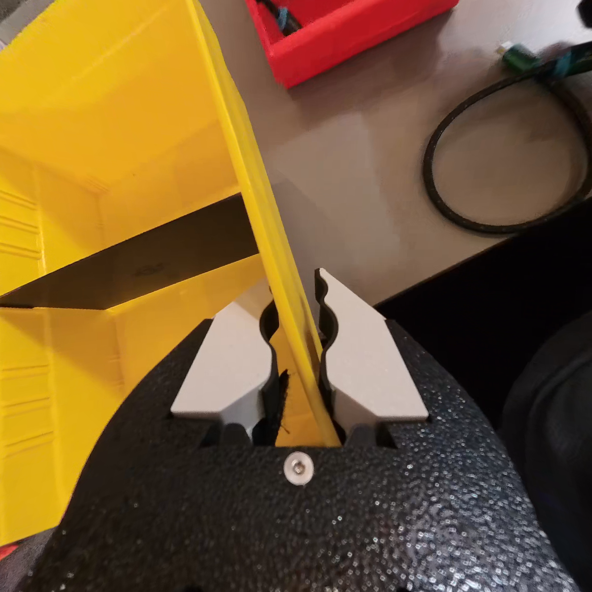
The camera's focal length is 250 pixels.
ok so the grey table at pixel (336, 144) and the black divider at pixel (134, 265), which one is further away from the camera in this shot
The grey table.
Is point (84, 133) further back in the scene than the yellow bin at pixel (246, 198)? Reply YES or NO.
YES.
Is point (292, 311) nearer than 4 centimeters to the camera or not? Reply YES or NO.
NO.
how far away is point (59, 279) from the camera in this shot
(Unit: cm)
Approx. 16.4 centimeters.
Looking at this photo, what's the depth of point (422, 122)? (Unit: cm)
Approx. 24.1 centimeters.
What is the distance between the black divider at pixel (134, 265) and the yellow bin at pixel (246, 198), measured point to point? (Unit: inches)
Approx. 4.7 inches.
